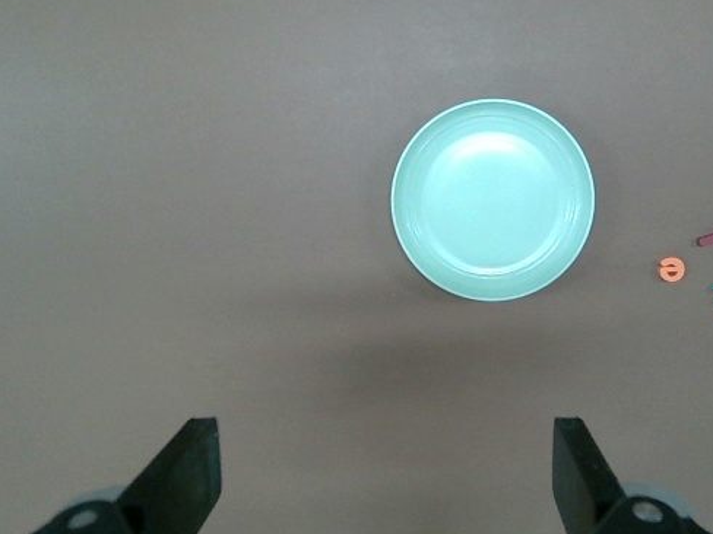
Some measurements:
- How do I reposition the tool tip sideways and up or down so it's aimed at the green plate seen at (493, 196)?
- Right 8 cm, up 5 cm
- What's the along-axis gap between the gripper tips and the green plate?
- About 41 cm
